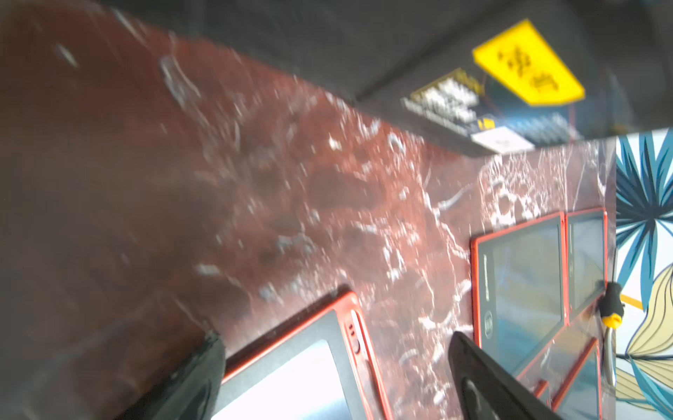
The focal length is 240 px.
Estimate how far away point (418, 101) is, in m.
0.110
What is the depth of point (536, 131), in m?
0.125
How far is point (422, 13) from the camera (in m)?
0.064
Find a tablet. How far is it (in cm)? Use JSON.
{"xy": [519, 277], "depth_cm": 24.1}
